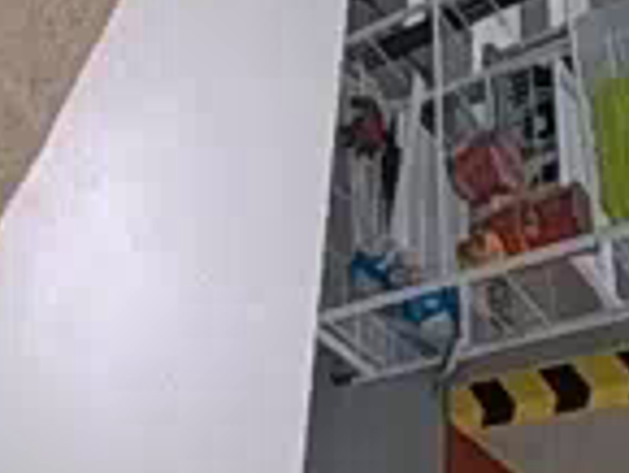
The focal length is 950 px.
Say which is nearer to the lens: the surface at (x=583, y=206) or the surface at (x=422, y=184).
The surface at (x=583, y=206).

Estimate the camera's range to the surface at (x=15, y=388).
About 30.9 centimeters.

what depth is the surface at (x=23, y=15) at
About 35.6 centimeters.

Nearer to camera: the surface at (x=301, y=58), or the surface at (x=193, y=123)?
The surface at (x=193, y=123).

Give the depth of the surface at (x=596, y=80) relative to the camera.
About 185.0 centimeters.

